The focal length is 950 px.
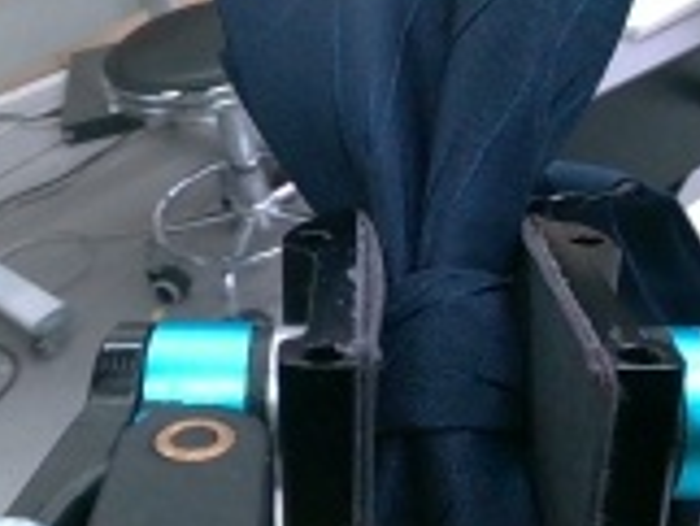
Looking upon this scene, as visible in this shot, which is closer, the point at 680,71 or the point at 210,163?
the point at 680,71

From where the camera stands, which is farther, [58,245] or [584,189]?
[58,245]

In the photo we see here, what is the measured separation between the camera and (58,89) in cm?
236.2

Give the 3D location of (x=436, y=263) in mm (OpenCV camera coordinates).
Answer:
(10, 0, 108)

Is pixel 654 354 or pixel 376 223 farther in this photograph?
pixel 376 223

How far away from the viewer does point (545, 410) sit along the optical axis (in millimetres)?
91

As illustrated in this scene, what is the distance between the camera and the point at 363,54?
0.111 m

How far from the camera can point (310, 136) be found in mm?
116

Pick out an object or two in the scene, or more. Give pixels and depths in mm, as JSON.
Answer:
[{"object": "bunched navy blue cloth", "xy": [454, 36], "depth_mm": 110}]

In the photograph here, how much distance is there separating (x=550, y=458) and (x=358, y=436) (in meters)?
0.022

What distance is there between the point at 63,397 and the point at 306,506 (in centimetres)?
141.9

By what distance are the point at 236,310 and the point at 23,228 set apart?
0.591 meters

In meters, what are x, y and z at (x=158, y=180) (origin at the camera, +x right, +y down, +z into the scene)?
(-0.383, -0.166, 1.896)

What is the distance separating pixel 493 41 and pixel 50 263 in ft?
5.599

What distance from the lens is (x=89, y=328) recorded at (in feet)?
5.076

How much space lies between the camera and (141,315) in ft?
5.094

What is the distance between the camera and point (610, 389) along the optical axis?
76 mm

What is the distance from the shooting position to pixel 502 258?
10.9 centimetres
